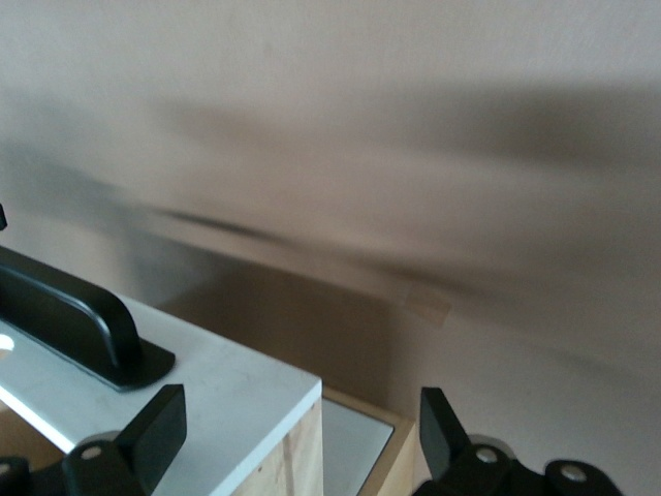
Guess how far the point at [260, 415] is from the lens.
About 15.9 centimetres.

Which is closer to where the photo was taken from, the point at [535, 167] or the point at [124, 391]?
The point at [124, 391].

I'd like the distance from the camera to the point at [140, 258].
About 41.8 centimetres.

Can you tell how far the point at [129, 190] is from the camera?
About 38.4 centimetres.

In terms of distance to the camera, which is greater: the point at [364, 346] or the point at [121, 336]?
The point at [364, 346].

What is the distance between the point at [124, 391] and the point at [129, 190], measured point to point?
About 26.5 centimetres.

